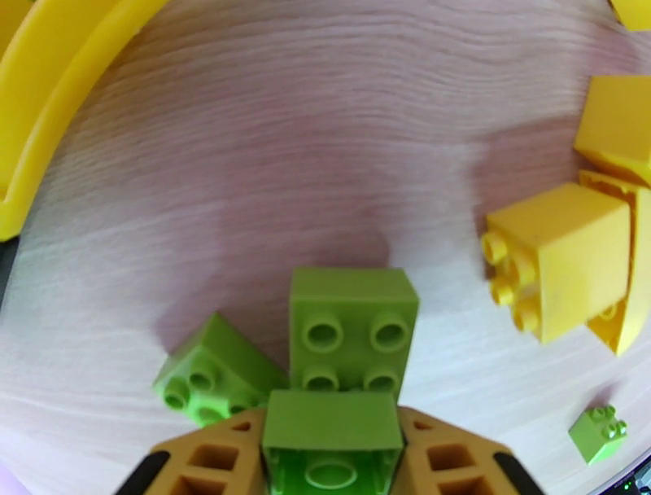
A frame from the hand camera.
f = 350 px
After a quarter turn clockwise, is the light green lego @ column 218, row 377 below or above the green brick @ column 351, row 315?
above
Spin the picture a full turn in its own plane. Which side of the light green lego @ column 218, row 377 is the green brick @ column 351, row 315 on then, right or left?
right
